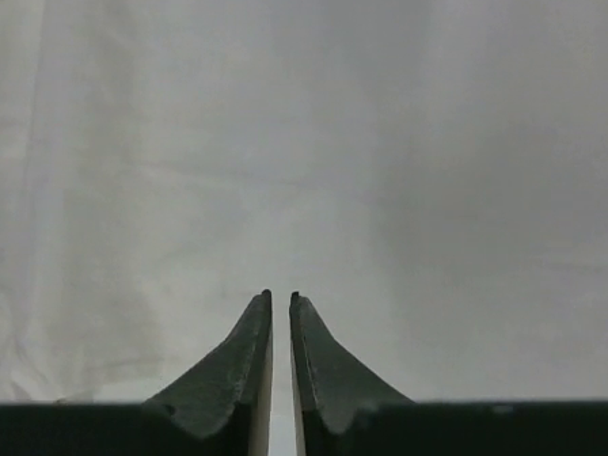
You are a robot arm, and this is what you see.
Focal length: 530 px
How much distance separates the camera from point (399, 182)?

8.1 in

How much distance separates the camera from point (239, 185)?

8.7 in

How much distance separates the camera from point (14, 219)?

10.0 in

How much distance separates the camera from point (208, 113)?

8.7 in

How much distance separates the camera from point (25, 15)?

9.2 in

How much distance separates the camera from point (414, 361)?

8.6 in

